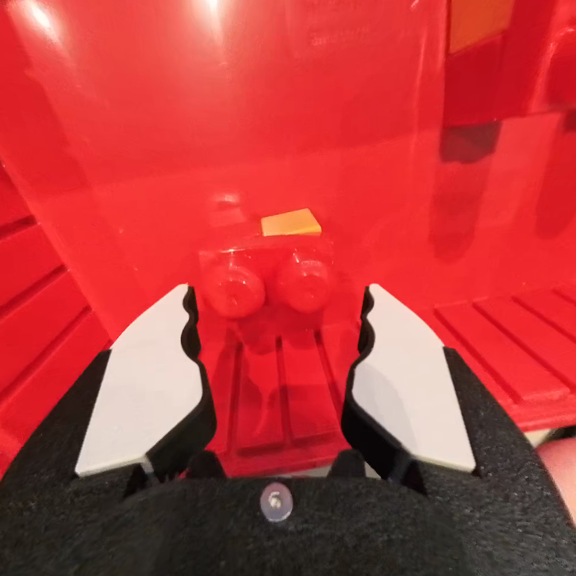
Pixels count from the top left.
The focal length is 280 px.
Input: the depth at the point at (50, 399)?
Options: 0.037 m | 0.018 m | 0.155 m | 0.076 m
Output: 0.155 m
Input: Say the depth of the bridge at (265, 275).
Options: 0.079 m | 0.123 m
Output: 0.123 m
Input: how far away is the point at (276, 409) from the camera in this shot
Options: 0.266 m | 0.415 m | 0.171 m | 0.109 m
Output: 0.171 m
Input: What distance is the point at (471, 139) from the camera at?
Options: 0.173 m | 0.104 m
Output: 0.173 m
